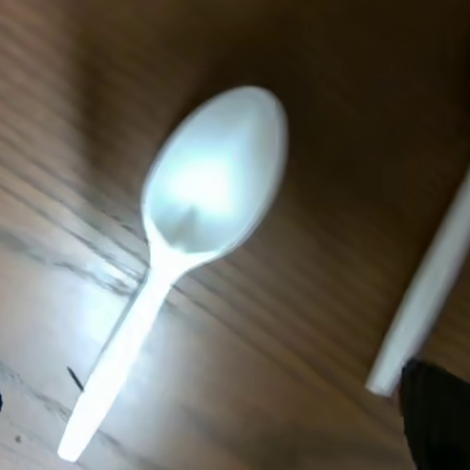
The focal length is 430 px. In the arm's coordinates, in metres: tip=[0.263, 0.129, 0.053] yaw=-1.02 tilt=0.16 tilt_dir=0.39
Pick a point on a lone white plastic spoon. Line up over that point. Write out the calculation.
Lone white plastic spoon: at (211, 184)
Spot straight below the gripper: (186, 272)
Error right in the picture ≈ 0.008 m
Error up in the picture ≈ 0.033 m
Picture right, in the arm's axes = (cos(yaw), sin(yaw)) = (cos(-1.02), sin(-1.02)) = (0.523, -0.852)
Picture up, in the arm's axes = (-sin(yaw), cos(yaw)) = (0.852, 0.523)
Move = error right · picture right + error up · picture up = 0.008 · (0.523, -0.852) + 0.033 · (0.852, 0.523) = (0.032, 0.010) m
Goal = tip + move = (0.263, 0.129) + (0.032, 0.010) = (0.295, 0.139) m
Distance to move = √(0.032² + 0.010²) = 0.034 m
Lined up before the move (within 0.02 m)? 0.034 ≥ 0.02, so no
